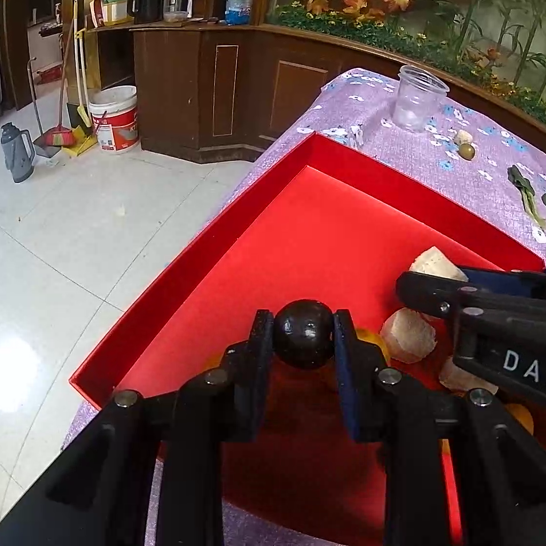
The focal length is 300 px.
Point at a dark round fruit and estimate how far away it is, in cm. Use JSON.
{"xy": [303, 339], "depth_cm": 11.1}
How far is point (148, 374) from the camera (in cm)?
11.7
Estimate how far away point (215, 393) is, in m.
0.071
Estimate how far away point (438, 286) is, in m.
0.122
